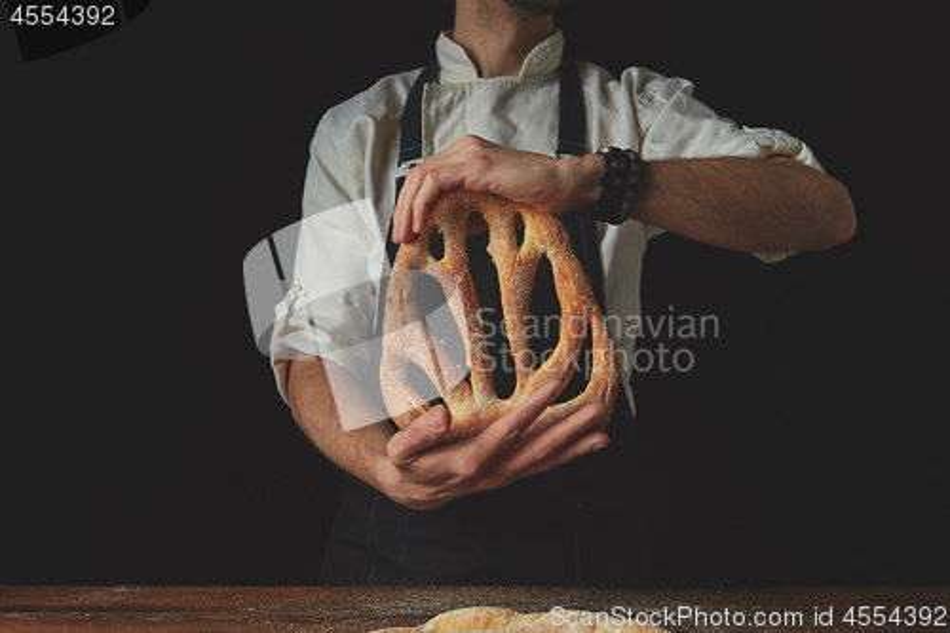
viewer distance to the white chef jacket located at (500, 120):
98.4 cm
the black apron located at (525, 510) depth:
95.5 cm
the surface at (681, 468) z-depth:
106.4 cm
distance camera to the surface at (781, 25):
106.0 cm
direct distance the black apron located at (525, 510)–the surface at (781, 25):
54.4 cm
